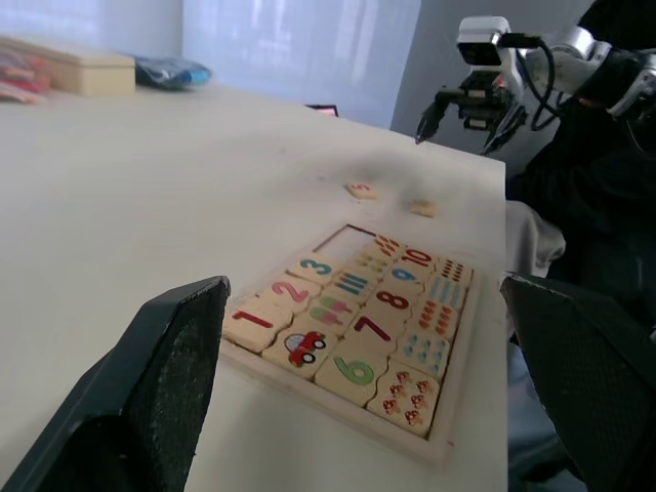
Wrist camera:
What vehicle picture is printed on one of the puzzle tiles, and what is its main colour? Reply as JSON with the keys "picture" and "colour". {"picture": "car", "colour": "red"}
Would you say the spot at (269, 236) or the spot at (363, 329) is farther from the camera? The spot at (269, 236).
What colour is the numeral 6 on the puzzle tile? Green
Estimate depth: the spot at (13, 51). Measure in mm. 596 mm.
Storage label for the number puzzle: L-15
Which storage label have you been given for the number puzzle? The number puzzle's storage label is L-15.
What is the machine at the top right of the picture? A robot arm with a gripper
At what distance from the camera does the spot at (403, 419) appear? Measure in mm. 174 mm.
When you look at this photo, can you tell me which of the two, the spot at (119, 353) or the board at (356, 328), is positioned farther away from the camera that took it? The board at (356, 328).
